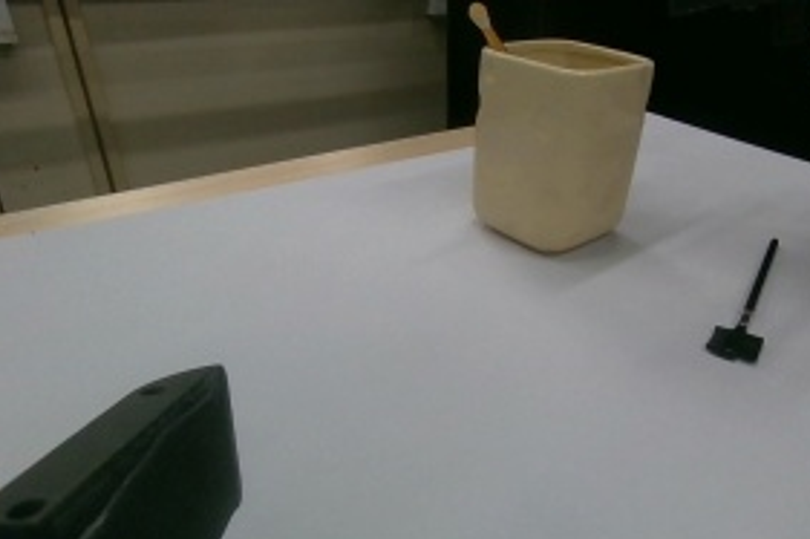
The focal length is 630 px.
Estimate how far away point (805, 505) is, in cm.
23.7
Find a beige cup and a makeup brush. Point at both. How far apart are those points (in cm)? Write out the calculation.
Beige cup: pixel (560, 87), depth ~ 33.2 cm
Makeup brush: pixel (494, 38), depth ~ 36.4 cm
Gap in the image plane ~ 5.4 cm
Depth gap = 36.4 - 33.2 = 3.2 cm
Straight-line distance = sqrt(gap in the image plane**2 + depth gap**2) = sqrt(5.4**2 + 3.2**2) = 6.3 cm
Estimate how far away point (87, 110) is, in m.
1.266
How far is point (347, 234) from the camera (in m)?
0.400
